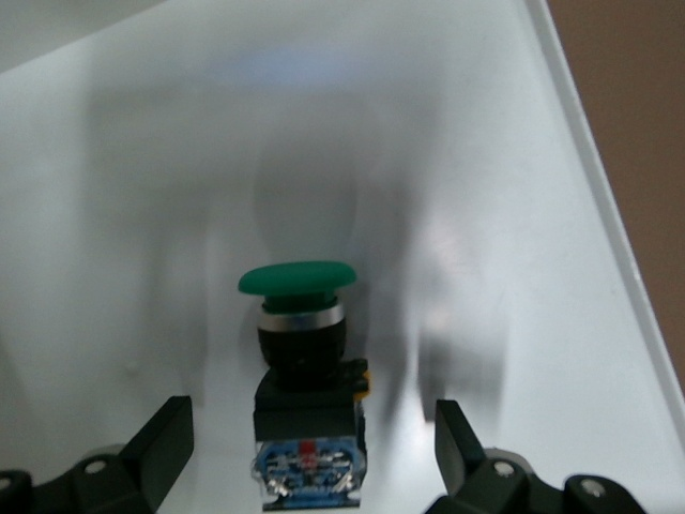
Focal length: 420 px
how far sideways is the green-capped button at (291,286) from the tool tip
Answer: 0.6 centimeters left
